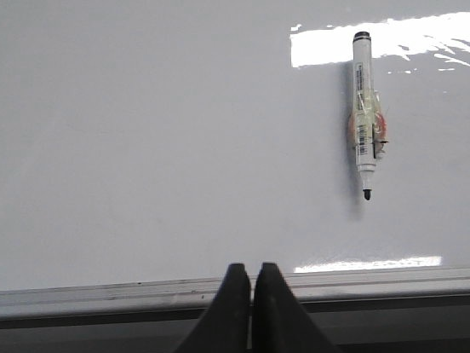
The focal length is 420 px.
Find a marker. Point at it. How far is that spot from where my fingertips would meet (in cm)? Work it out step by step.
Where the fingertips would meet: at (251, 293), depth ≈ 11.6 cm
Marker: at (368, 118), depth ≈ 32.2 cm
Ahead = object depth - fingertip depth = 32.2 - 11.6 = 20.6 cm
Right of the fingertips ≈ 8.9 cm
Down from the fingertips ≈ -7.5 cm
Distance = sqrt(ahead^2 + right^2 + down^2) = sqrt(20.6^2 + 8.9^2 + (-7.5)^2) = 23.7 cm
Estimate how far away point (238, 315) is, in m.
0.09
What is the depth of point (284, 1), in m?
0.38
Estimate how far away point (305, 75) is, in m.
0.36
